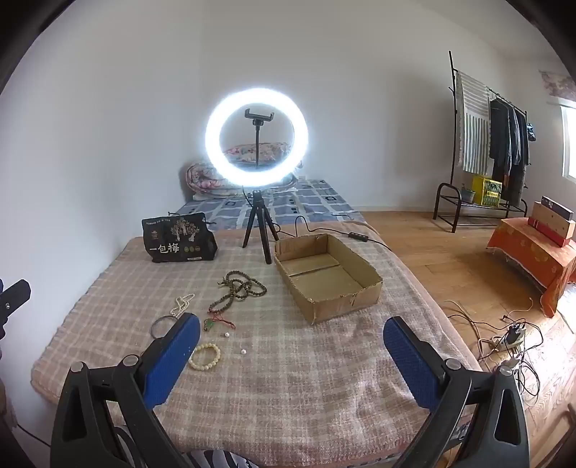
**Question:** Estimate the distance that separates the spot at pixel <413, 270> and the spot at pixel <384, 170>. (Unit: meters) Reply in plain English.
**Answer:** Roughly 1.13 m.

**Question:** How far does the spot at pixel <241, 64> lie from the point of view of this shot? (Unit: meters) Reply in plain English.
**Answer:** It's roughly 1.32 m from the lens.

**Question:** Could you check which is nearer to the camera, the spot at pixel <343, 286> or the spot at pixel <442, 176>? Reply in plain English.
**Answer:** The spot at pixel <343, 286> is closer.

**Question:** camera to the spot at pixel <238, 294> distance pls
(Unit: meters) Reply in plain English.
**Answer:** It's roughly 0.49 m from the lens.

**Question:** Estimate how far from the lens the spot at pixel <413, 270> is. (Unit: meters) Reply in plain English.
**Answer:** About 1.10 m from the camera.

